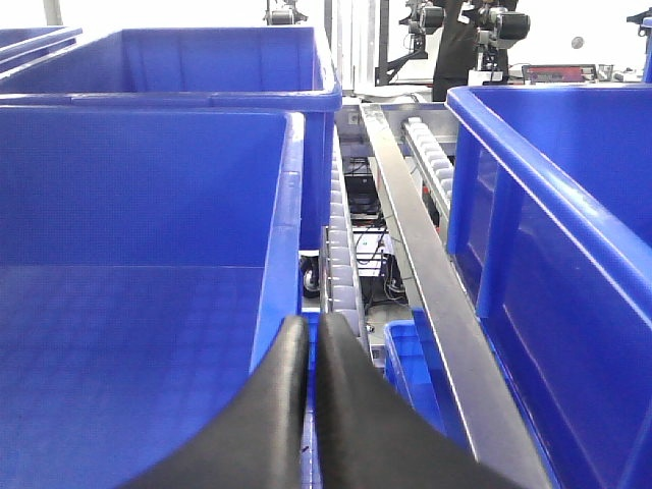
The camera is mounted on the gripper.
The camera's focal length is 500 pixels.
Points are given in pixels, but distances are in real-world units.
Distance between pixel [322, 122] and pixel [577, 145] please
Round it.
Roughly 24 cm.
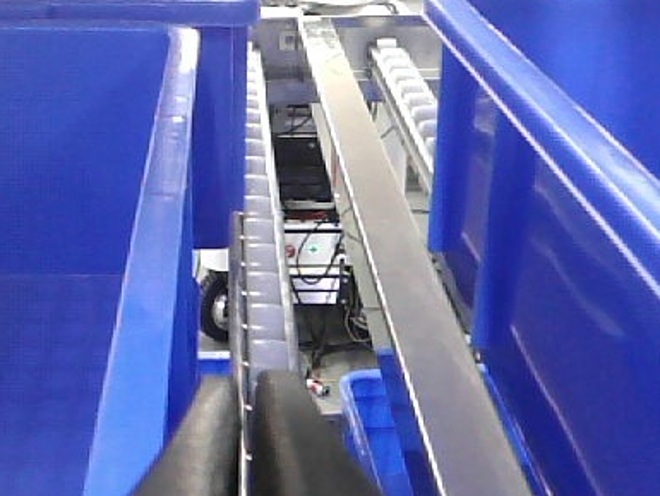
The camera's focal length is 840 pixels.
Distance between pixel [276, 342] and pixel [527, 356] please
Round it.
Roughly 14 cm.
